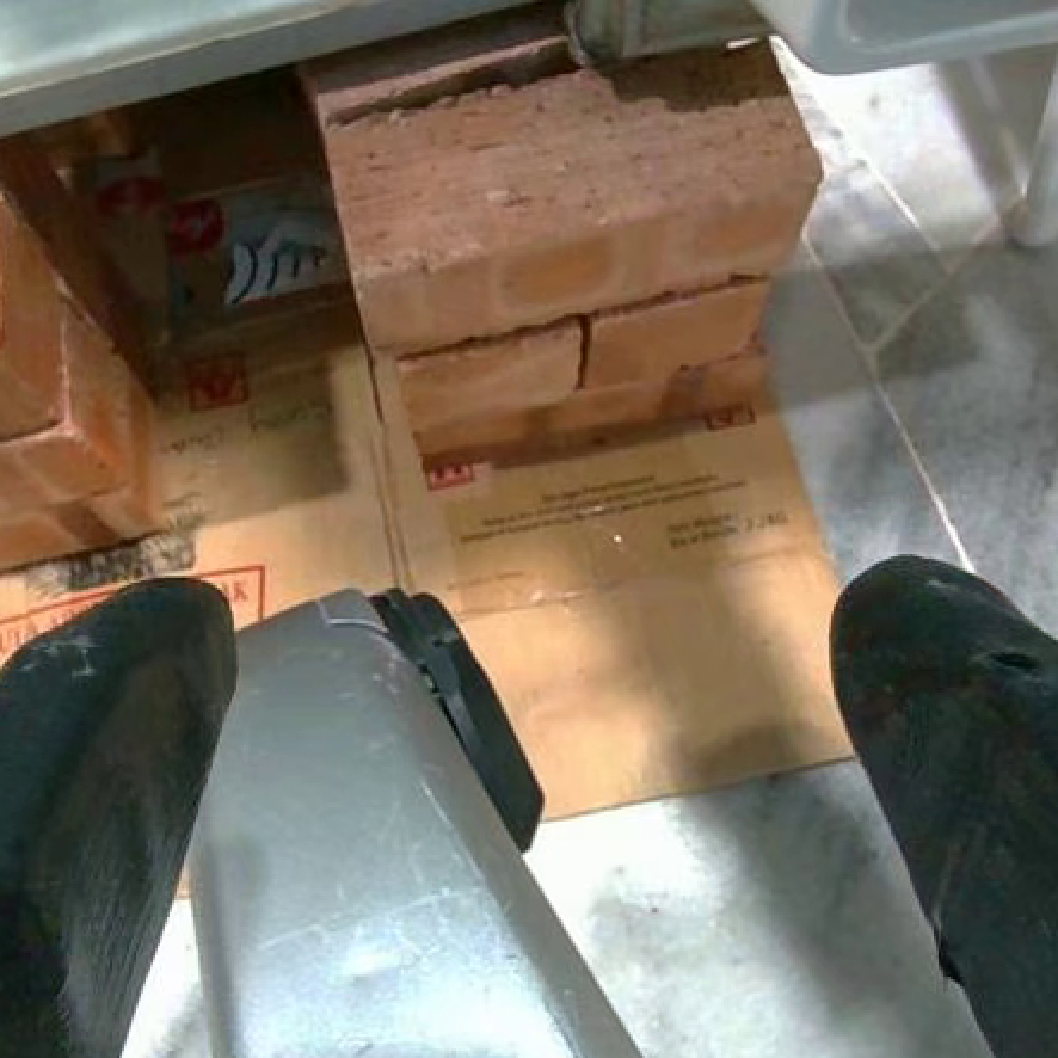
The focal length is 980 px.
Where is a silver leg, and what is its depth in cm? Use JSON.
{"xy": [388, 930], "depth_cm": 14.4}
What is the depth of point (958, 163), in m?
0.66
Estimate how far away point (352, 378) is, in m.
0.63
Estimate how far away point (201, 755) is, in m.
0.09
